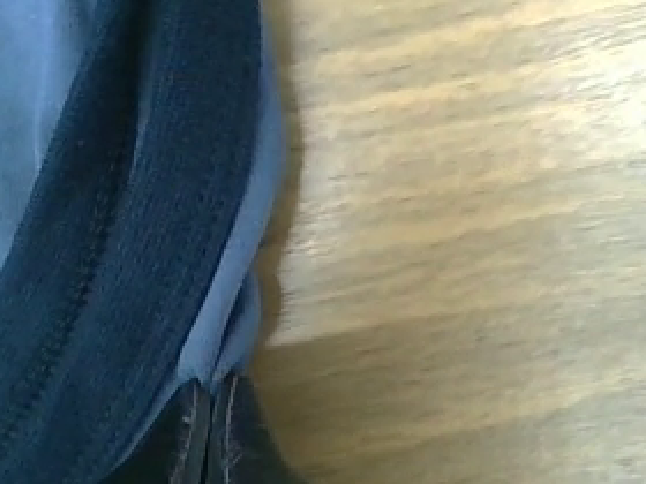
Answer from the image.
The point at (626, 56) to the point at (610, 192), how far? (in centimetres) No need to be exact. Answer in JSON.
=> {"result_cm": 2}
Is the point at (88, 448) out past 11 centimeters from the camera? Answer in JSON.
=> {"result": true}
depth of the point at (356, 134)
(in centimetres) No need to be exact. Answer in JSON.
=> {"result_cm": 14}
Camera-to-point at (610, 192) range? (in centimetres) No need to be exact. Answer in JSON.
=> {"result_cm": 14}
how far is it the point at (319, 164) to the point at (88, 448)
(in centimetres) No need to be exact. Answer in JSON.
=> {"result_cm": 6}
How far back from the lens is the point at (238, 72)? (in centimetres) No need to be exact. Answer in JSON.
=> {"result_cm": 14}
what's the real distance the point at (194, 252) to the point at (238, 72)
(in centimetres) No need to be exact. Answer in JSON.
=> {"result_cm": 3}
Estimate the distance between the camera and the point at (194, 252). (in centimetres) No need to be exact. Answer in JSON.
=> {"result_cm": 14}
